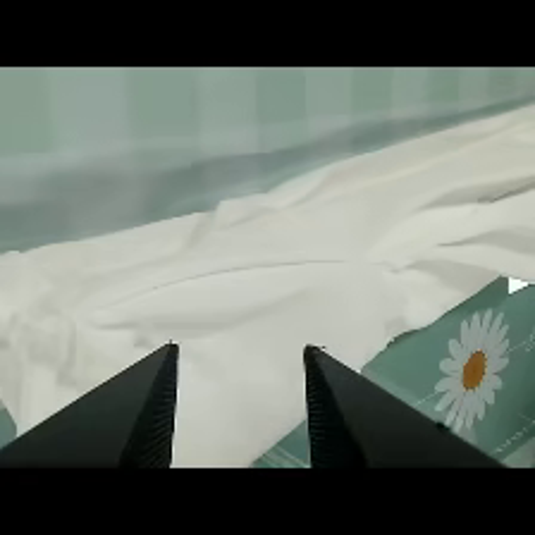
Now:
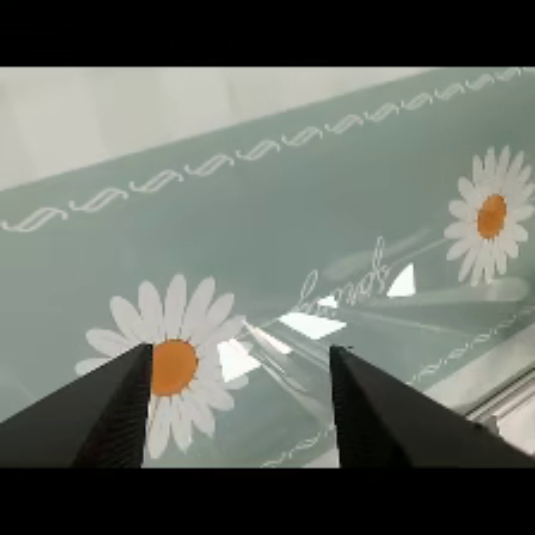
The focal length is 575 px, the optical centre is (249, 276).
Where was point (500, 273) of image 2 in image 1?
[480, 419]
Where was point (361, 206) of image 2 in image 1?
[370, 371]
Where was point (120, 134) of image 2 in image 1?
[173, 326]
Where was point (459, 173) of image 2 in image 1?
[451, 335]
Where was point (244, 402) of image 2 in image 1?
out of view
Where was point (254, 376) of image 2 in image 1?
out of view
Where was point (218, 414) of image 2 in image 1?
out of view
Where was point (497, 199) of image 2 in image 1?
[480, 354]
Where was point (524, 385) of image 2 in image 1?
out of view
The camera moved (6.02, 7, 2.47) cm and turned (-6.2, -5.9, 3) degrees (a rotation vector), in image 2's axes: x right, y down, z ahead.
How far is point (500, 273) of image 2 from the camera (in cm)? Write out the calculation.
In image 1: (480, 419)
Lens distortion: small
With the camera's turn undone = (480, 419) rotated by (6.2, 5.9, -3) degrees = (552, 346)
Shift in y = 346 − 273 = 73 px
Pixels from centre = 346 − 276 = 70 px
Depth = (focal length × move down − pixels from centre × move ahead) / shift = (575 × 7 − 70 × 2.47) / 73 = (4025 − 172.9) / 73 = 3852.1 / 73 = 52.8 cm
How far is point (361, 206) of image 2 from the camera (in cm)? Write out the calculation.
In image 1: (370, 371)
Lens distortion: small
With the camera's turn undone = (370, 371) rotated by (6.2, 5.9, -3) degrees = (435, 302)
Shift in y = 302 − 206 = 96 px
Pixels from centre = 302 − 276 = 26 px
Depth = (focal length × move down − pixels from centre × move ahead) / shift = (575 × 7 − 26 × 2.47) / 96 = (4025 − 64.22) / 96 = 3960.78 / 96 = 41.3 cm
